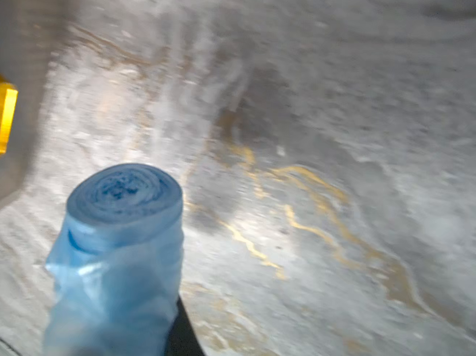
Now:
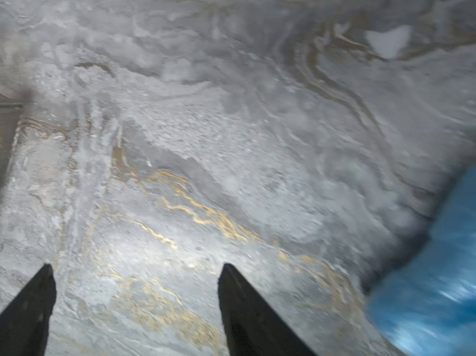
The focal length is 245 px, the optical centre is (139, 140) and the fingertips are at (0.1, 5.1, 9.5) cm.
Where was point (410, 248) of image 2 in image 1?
out of view
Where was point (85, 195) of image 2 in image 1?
[156, 166]
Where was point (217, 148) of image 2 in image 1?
[446, 161]
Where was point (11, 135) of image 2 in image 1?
[53, 50]
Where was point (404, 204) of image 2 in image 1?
out of view
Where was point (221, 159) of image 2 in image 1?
[444, 183]
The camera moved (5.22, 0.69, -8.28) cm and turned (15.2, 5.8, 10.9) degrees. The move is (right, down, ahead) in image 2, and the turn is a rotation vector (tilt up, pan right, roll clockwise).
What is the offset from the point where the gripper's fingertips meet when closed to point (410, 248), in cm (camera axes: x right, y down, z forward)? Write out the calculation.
In image 1: out of view, so can't triangulate
Depth: about 15.7 cm
Right of the camera: about 17.5 cm
Down from the camera: about 6.5 cm
From the fingertips = (right, down, depth) - fingertips = (17.5, 6.5, 15.7) - (0.1, 5.1, 9.5) = (17.4, 1.4, 6.2) cm
Would closing now pinch that exact spot? no
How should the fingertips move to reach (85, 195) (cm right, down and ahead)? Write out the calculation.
In image 1: (156, 166)
Lens distortion: small
With the camera's turn undone = (156, 166) rotated by (-15.2, -5.8, -10.9) degrees = (143, 233)
Parallax in x = 143 - 85 = 58 px
Pixels from centre = 143 - 139 = 4 px
Depth = (focal length * move right - pixels from centre * move ahead) / parallax = (245 * 5.22 - 4 * (-8.28)) / 58 = (1278.9 - (-33.12)) / 58 = 1312.02 / 58 = 22.6 cm
Right of the camera: about -4.9 cm
Down from the camera: about 4.7 cm
From the fingertips = (right, down, depth) - fingertips = (-4.9, 4.7, 22.6) - (0.1, 5.1, 9.5) = (-5.0, -0.4, 13.1) cm
Would closing now pinch that exact spot? no
